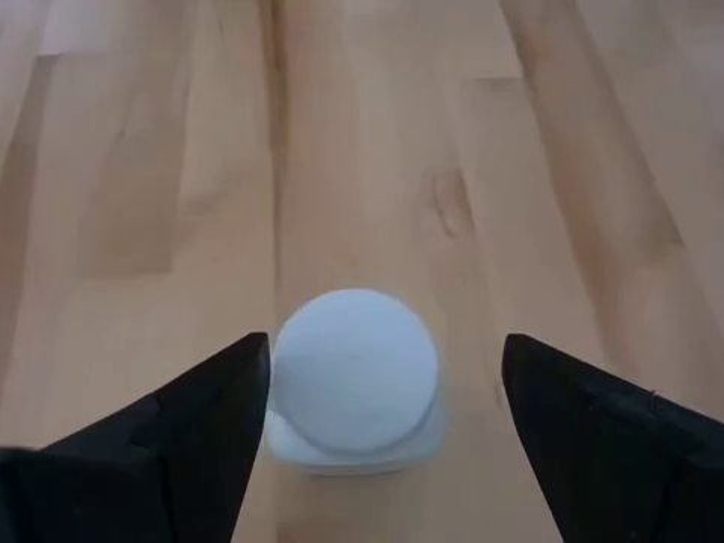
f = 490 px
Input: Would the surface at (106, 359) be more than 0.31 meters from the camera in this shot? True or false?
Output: False.
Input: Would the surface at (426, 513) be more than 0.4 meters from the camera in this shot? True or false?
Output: False.
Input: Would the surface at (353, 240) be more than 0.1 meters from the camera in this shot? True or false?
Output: True.
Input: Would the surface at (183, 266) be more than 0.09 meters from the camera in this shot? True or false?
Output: True.
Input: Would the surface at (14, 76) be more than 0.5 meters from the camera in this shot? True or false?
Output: False.
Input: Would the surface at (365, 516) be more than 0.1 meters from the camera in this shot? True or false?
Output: True.
